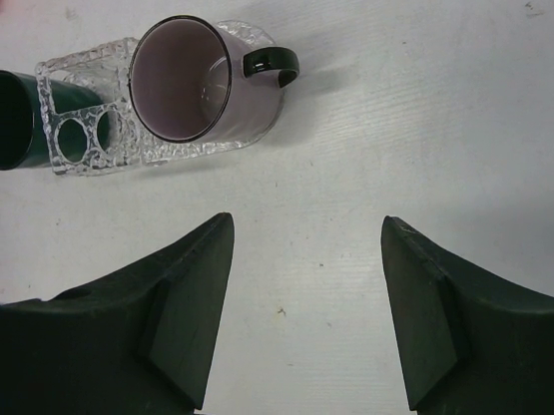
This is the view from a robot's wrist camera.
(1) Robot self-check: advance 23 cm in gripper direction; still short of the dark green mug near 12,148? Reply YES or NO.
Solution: NO
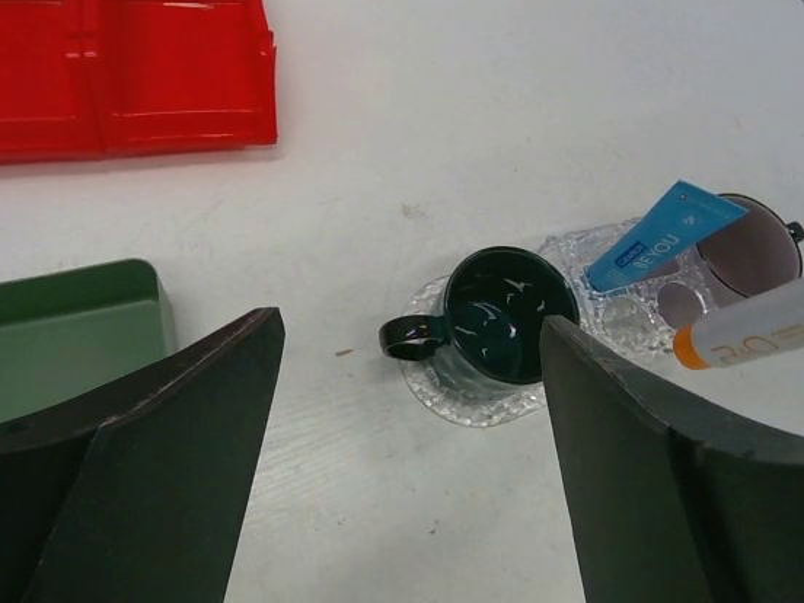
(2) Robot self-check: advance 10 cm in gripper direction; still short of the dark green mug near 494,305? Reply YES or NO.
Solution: YES
